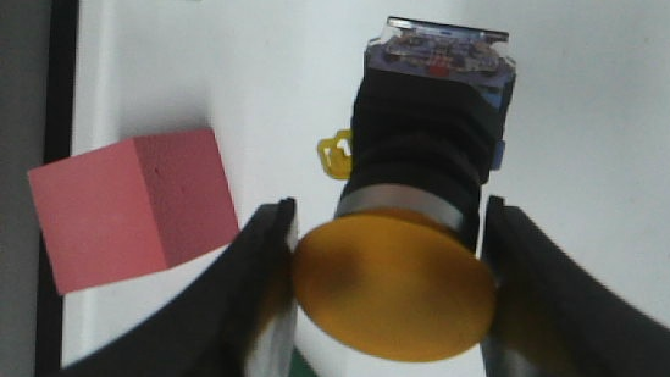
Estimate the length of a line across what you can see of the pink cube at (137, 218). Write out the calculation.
Physical size ≈ 5.6 cm
Endpoints: (117, 143), (151, 270)
Apparent size = √((151 - 117)² + (270 - 143)²) = 131 px
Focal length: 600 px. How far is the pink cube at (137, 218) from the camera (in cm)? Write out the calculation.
Depth = focal length × physical size / apparent size = 600 × 5.6 / 131 = 25.6 cm
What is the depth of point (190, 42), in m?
0.318
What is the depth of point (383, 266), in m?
0.100
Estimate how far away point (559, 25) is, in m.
0.262
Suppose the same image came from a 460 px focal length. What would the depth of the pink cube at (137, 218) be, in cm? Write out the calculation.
Depth = focal length × physical size / apparent size = 460 × 5.6 / 131 = 19.7 cm
